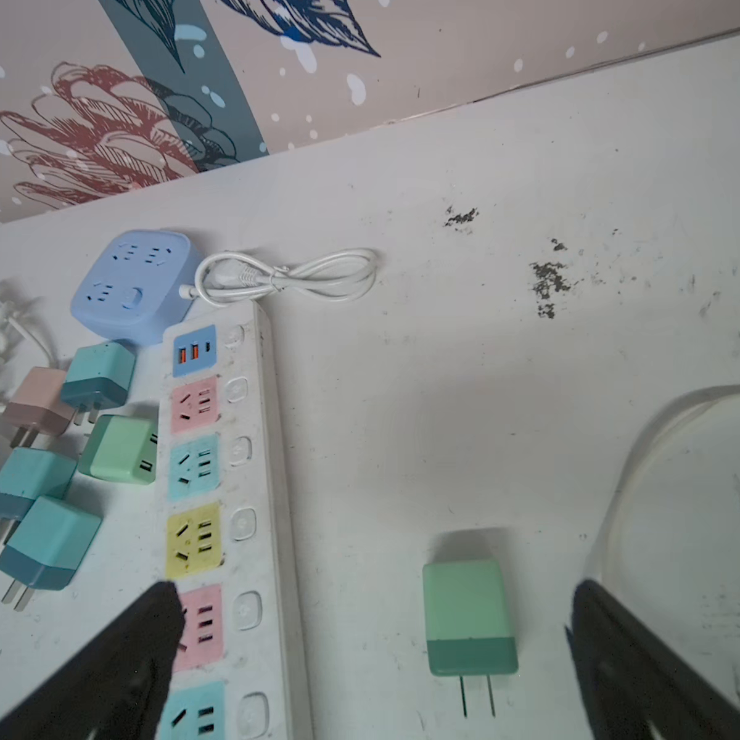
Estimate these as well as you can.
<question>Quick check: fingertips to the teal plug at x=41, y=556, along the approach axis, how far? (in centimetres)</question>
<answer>approx. 12 cm</answer>
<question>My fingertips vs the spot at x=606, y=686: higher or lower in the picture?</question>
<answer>higher</answer>
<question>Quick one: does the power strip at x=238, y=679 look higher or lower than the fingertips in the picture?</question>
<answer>lower</answer>
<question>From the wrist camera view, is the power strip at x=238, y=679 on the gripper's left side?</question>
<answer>yes</answer>
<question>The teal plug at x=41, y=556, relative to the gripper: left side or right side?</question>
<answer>left</answer>
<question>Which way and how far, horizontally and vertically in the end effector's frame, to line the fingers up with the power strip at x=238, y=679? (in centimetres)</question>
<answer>left by 7 cm, down by 14 cm</answer>
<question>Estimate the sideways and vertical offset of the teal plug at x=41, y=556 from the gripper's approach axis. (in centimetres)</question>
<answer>left by 21 cm, down by 13 cm</answer>
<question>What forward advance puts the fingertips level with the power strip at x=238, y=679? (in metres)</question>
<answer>approx. 0.06 m</answer>
